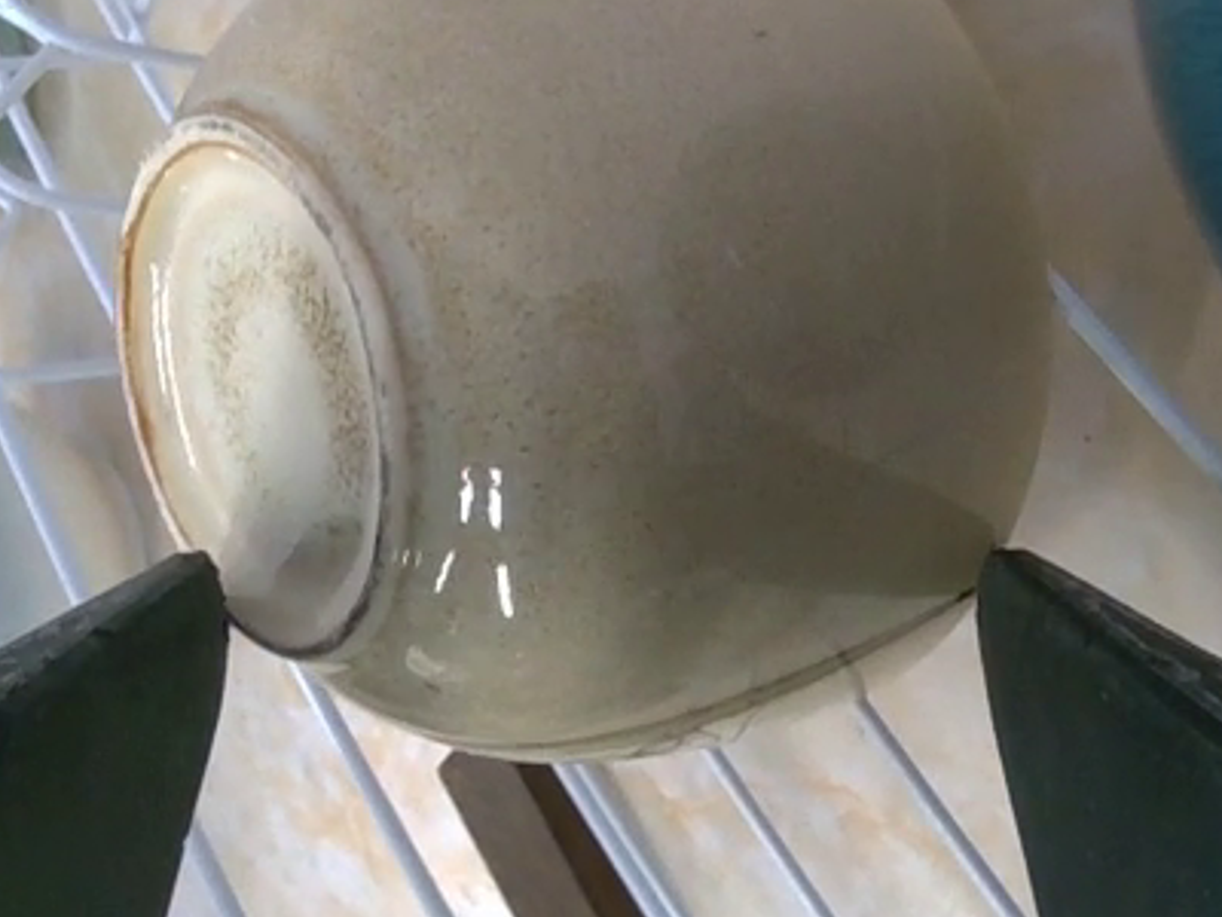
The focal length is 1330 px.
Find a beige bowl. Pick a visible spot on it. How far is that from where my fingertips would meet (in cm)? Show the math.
Where the fingertips would meet: at (604, 577), depth ≈ 14.9 cm
Beige bowl: at (627, 294), depth ≈ 11.6 cm
Ahead = object depth - fingertip depth = 11.6 - 14.9 = -3.3 cm
Right of the fingertips ≈ 0.3 cm
Down from the fingertips ≈ -2.9 cm
Straight-line distance = √(ahead² + right² + down²) = √((-3.3)² + 0.3² + (-2.9)²) = 4.4 cm
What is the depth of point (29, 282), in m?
0.45
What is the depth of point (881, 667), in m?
0.14
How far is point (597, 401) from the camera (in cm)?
11.6
